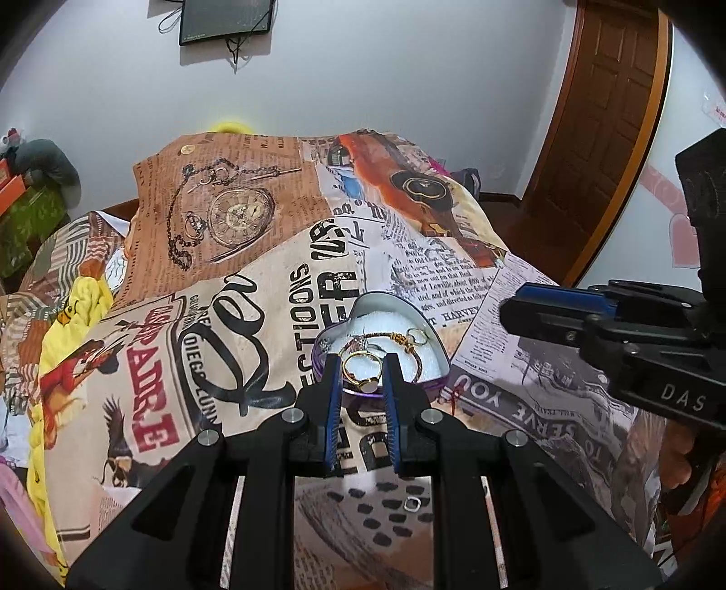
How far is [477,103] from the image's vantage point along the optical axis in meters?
1.30

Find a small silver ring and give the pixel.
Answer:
[412,503]

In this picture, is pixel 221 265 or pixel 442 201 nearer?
pixel 221 265

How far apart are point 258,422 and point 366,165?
62.9cm

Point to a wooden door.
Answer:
[603,122]

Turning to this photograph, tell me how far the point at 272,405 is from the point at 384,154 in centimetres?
65.6

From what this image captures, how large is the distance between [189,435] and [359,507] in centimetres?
13.8

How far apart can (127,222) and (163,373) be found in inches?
28.40

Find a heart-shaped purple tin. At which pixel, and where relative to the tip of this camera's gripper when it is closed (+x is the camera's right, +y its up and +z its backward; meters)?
(435,338), offset (0.057, -0.002, -0.082)

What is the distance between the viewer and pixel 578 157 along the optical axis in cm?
129.0

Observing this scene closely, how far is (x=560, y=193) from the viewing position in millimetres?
1533

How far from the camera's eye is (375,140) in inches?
26.59

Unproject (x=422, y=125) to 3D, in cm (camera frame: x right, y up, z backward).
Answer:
(33.1, 93.6, -134.2)

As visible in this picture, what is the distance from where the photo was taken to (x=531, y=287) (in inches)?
5.25

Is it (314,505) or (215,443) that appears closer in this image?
(215,443)

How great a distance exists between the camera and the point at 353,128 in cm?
125.1

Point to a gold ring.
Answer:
[360, 369]

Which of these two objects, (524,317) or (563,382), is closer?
(524,317)

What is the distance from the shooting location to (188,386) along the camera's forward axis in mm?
185

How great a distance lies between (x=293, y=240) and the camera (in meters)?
0.36

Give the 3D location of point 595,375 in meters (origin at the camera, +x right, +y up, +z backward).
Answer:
(0.245, -0.088, -0.209)

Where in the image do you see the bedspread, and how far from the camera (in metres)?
(254, 290), 0.282 metres
